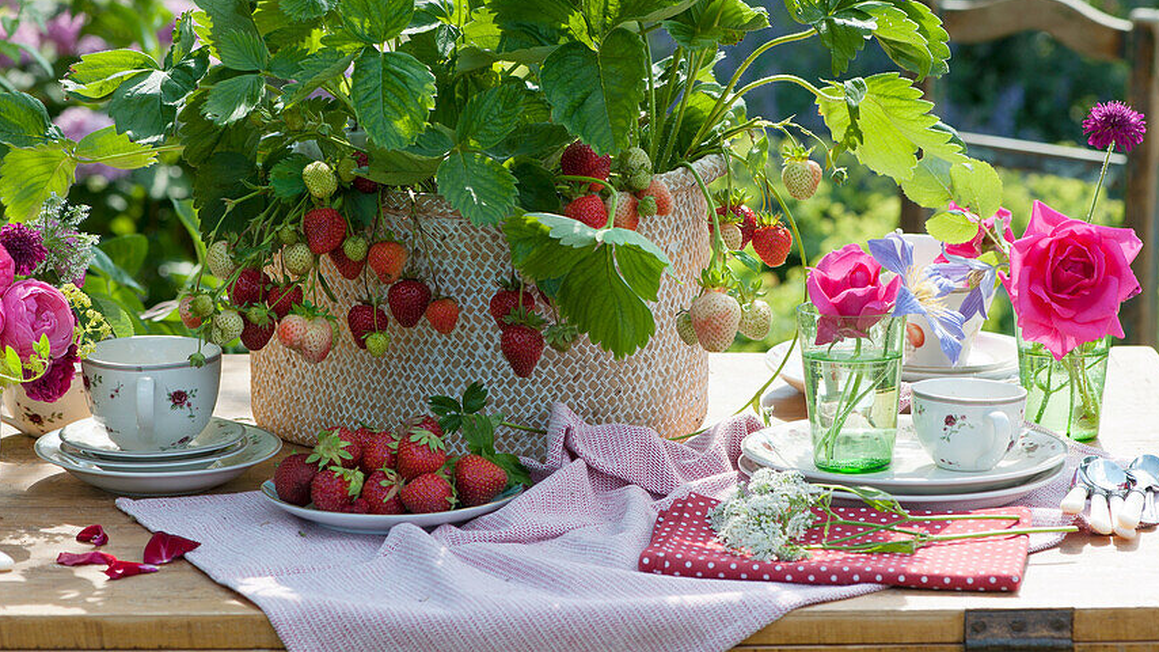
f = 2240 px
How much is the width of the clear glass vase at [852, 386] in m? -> 0.06 m.
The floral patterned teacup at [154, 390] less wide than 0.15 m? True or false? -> True.
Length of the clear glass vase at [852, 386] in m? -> 0.10 m.
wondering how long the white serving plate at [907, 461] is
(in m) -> 0.22 m.
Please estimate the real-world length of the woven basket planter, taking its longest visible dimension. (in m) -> 0.32 m.
